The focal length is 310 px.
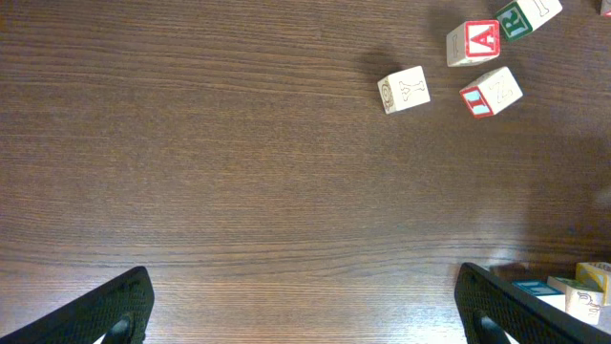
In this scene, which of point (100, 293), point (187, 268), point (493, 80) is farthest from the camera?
point (187, 268)

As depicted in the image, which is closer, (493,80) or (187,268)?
(493,80)

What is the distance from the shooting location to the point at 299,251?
0.960ft

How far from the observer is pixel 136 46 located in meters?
0.27

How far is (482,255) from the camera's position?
305mm

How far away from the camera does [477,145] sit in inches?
11.67

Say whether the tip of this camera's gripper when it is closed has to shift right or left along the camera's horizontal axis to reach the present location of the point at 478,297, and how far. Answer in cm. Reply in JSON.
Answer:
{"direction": "right", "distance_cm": 4.8}

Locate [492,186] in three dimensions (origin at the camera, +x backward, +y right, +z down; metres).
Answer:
(-0.301, 0.181, 0.014)

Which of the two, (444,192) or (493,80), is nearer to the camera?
(493,80)

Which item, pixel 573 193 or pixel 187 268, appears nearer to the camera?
pixel 187 268

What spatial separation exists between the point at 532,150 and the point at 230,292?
322mm

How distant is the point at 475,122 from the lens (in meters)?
0.29

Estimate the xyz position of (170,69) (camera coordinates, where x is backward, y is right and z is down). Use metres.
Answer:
(-0.272, -0.120, -0.092)

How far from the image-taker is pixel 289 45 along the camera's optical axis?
0.911 ft

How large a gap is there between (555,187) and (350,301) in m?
0.23

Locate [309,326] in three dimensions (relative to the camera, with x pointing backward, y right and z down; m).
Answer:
(-0.299, 0.003, 0.148)

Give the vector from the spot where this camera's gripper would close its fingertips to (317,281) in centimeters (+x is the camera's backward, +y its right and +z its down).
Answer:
(-20.1, 1.2, 7.0)

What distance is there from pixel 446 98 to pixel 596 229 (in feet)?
0.68

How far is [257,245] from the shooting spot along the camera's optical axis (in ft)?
0.95

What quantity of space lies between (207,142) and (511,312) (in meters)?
0.26

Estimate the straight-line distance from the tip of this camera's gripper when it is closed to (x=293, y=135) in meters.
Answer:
0.20

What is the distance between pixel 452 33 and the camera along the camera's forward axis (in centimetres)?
27.4

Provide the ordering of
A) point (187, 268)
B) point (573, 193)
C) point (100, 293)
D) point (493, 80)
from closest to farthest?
point (100, 293), point (493, 80), point (187, 268), point (573, 193)

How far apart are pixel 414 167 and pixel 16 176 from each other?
0.36 m

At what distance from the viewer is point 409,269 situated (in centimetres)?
30.1

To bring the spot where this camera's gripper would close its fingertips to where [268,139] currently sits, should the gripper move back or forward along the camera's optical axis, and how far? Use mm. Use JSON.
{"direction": "forward", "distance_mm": 188}

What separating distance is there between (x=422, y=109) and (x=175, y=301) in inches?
11.54
